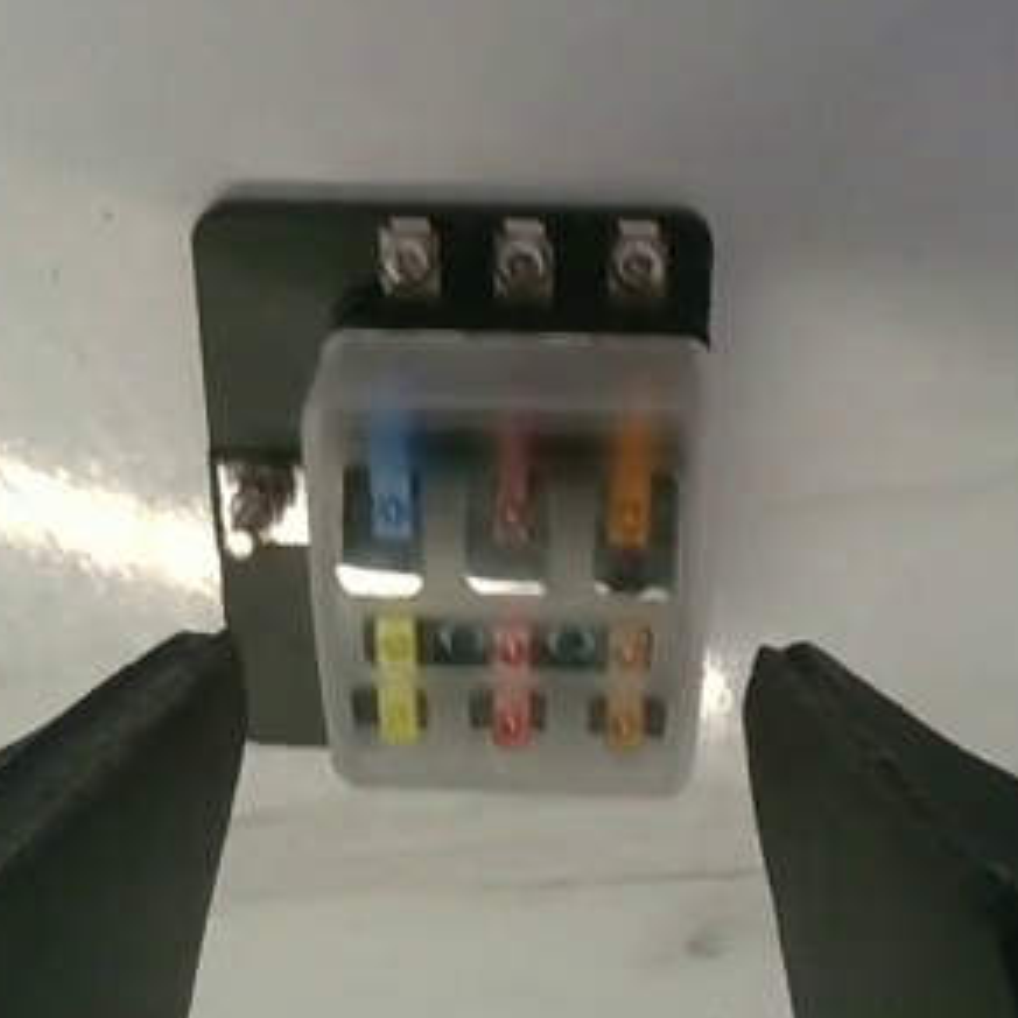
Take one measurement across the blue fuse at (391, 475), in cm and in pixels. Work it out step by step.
Physical size ≈ 1.6 cm
Opposite edges: (391, 414), (391, 540)
Apparent size = 540 - 414 = 126 px
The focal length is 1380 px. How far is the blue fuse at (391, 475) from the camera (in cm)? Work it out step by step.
Distance from the camera = focal length × physical size / apparent size = 1380 × 1.6 / 126 = 17.5 cm
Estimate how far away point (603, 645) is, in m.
0.18
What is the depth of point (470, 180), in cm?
18.4
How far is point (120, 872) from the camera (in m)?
0.10
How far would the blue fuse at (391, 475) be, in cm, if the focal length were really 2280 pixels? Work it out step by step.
Distance from the camera = focal length × physical size / apparent size = 2280 × 1.6 / 126 = 29.0 cm
